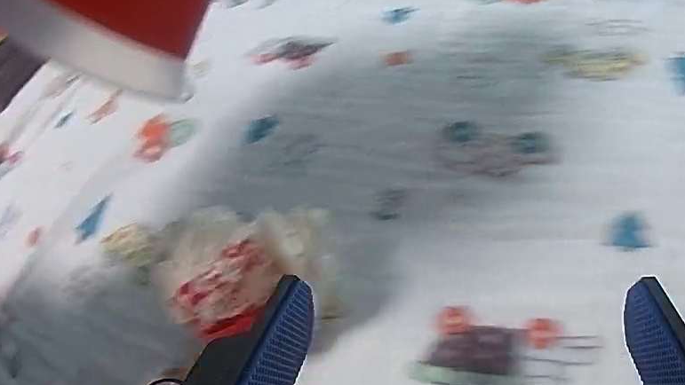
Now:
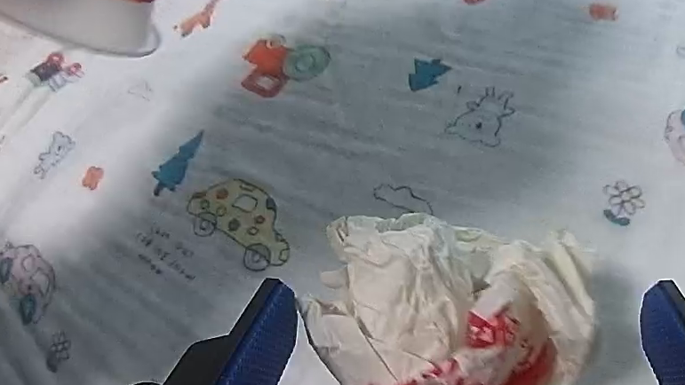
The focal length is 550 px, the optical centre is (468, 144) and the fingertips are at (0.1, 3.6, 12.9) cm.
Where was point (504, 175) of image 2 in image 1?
[304, 195]
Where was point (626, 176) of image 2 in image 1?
[394, 183]
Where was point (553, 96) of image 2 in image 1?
[348, 132]
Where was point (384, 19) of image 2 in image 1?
[235, 91]
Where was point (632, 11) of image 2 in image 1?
[422, 53]
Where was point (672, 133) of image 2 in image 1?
[436, 145]
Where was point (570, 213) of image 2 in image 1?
[346, 215]
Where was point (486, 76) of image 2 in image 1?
[301, 125]
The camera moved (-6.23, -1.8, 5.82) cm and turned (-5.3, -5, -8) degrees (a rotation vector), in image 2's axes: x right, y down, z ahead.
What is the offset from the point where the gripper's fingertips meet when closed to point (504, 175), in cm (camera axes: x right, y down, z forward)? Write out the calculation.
In image 1: (304, 195)
Lens distortion: small
Corrected for the turn = (304, 195) rotated by (5.3, 5, 8) degrees = (353, 124)
Shift in x = 353 - 504 = -151 px
Pixels from centre = 353 - 468 = -115 px
Depth = (focal length · move right - pixels from centre · move ahead) / shift = (550 · (-6.23) - (-115) · 5.82) / (-151) = (-3426.5 - (-669.3)) / (-151) = -2757.2 / (-151) = 18.3 cm
Right of the camera = (x - centre x) · depth / focal length = (504 - 468) · 18.3 / 550 = 1.2 cm
Down from the camera = (y - centre y) · depth / focal length = (175 - 144) · 18.3 / 550 = 1.0 cm
Offset = (right, down, depth) - fingertips = (1.2, 1.0, 18.3) - (0.1, 3.6, 12.9) = (1.1, -2.6, 5.4) cm
Would closing now pinch that exact spot? no
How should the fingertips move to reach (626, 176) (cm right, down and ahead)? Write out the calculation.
In image 1: (394, 183)
Lens distortion: small
Corrected for the turn = (394, 183) rotated by (5.3, 5, 8) degrees = (441, 125)
Shift in x = 441 - 626 = -185 px
Pixels from centre = 441 - 468 = -27 px
Depth = (focal length · move right - pixels from centre · move ahead) / shift = (550 · (-6.23) - (-27) · 5.82) / (-185) = (-3426.5 - (-157.14)) / (-185) = -3269.36 / (-185) = 17.7 cm
Right of the camera ≈ 5.3 cm
Down from the camera ≈ 1.1 cm
Offset = (right, down, depth) - fingertips = (5.3, 1.1, 17.7) - (0.1, 3.6, 12.9) = (5.2, -2.5, 4.8) cm
Would closing now pinch that exact spot? no
